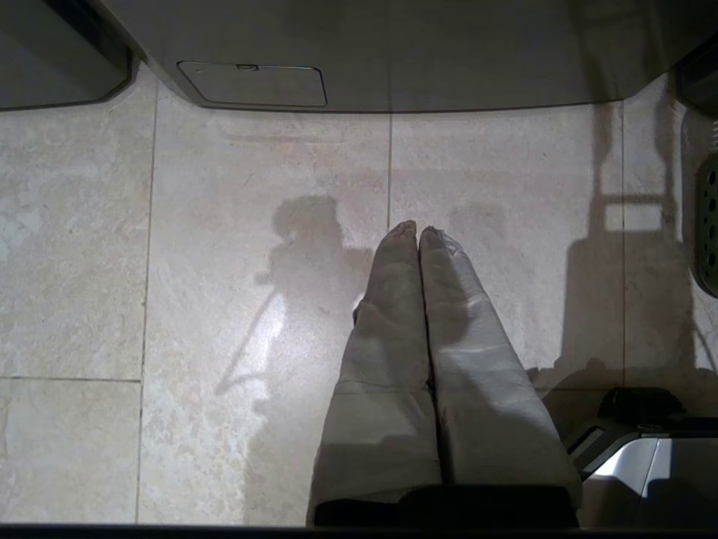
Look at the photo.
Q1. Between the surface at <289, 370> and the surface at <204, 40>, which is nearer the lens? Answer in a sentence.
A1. Between the surface at <289, 370> and the surface at <204, 40>, the nearer to the camera turns out to be the surface at <204, 40>.

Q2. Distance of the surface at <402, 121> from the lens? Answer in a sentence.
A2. The scene depth at the surface at <402, 121> is 69.4 centimeters.

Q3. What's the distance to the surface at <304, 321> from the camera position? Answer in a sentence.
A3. The depth of the surface at <304, 321> is 68.0 centimeters.

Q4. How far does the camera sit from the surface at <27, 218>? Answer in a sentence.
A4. Looking through the camera, the surface at <27, 218> is about 69.2 centimeters away.

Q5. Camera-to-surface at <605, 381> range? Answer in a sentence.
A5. The picture puts the surface at <605, 381> at a depth of 66.1 centimeters.

